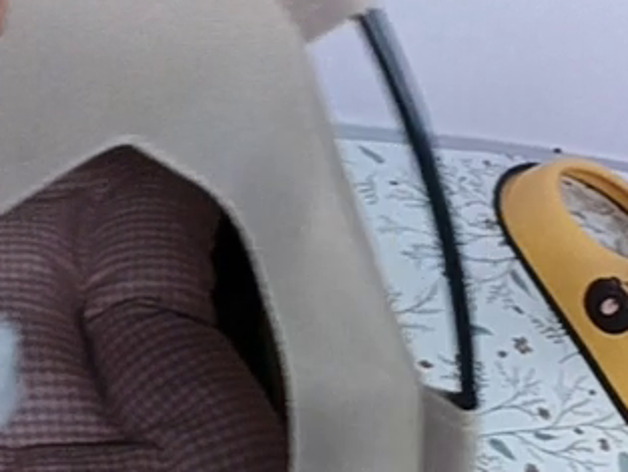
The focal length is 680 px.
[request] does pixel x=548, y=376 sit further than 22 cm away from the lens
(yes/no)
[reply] Yes
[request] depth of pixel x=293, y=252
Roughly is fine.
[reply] About 18 cm
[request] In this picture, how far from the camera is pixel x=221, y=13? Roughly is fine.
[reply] About 15 cm
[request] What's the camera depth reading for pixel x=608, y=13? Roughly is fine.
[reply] About 62 cm
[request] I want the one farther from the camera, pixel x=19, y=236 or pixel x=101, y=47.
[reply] Pixel x=19, y=236
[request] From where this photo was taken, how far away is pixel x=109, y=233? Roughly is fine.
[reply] About 39 cm
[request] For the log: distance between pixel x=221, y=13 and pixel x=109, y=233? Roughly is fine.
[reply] About 27 cm
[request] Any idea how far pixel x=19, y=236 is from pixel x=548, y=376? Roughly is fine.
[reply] About 38 cm
